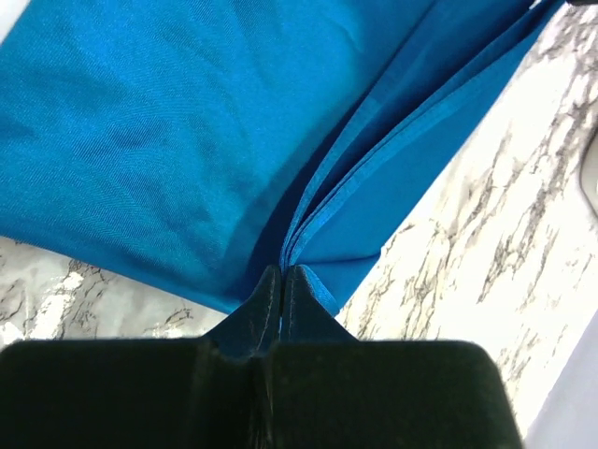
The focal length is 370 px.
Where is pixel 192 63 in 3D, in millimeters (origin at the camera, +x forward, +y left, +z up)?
(142, 43, 64)

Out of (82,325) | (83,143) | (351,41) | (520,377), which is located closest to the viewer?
(83,143)

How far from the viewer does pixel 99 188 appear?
137mm

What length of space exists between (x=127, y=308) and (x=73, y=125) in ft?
0.255

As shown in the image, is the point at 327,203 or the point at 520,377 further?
the point at 520,377

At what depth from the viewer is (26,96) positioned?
12.0 centimetres

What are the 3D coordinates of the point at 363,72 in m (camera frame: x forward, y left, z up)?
(0.183, -0.031, 0.077)

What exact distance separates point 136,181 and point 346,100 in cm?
10.5

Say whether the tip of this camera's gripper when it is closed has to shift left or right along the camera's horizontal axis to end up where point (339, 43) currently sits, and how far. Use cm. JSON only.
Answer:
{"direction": "right", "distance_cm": 2.4}

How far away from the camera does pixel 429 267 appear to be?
27.0cm

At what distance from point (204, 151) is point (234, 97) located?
0.085ft

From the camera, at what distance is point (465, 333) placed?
0.330 meters

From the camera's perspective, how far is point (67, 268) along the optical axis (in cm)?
14.2

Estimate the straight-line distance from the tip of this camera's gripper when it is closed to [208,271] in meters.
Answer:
0.043

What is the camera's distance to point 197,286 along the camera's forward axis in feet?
0.556

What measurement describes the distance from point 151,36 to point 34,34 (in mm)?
36

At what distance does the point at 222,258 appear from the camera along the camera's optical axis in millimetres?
173

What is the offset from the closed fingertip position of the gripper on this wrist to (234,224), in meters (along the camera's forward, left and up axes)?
(0.023, 0.025, 0.020)

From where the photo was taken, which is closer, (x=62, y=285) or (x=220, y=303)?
(x=62, y=285)

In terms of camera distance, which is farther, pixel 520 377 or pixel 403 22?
pixel 520 377

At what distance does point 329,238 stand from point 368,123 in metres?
0.062

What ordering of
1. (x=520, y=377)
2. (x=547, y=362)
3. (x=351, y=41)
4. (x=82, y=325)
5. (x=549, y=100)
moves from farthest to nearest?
(x=547, y=362) → (x=520, y=377) → (x=549, y=100) → (x=351, y=41) → (x=82, y=325)

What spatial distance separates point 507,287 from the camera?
348mm

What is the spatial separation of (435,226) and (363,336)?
0.092 metres

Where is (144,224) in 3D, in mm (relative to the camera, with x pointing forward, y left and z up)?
(150, 64, 1)

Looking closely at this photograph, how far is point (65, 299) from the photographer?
0.145 meters

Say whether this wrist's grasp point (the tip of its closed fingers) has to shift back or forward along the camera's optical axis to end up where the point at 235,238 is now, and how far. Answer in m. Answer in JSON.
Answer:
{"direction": "forward", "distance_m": 0.025}
